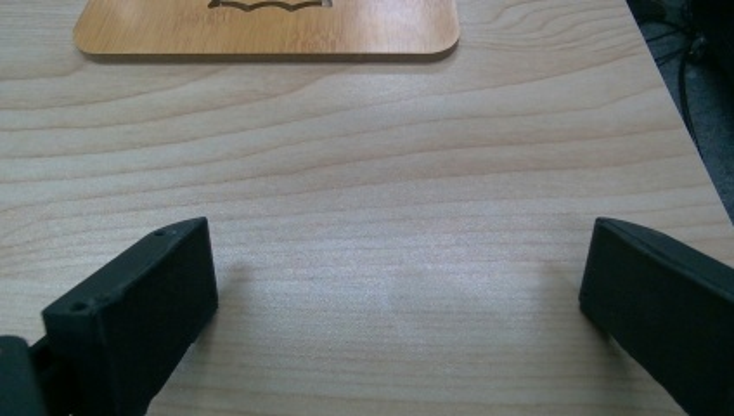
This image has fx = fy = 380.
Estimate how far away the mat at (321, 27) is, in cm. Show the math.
Real span ≈ 14.0 cm
Edges: (75, 27), (459, 27)
Span in pixels = 459 - 75 = 384 px
Depth = focal length × real span / span in pixels = 380 × 14.0 / 384 = 13.9 cm
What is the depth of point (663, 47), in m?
1.058
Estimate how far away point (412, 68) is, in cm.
13.1
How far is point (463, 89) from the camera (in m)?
0.127
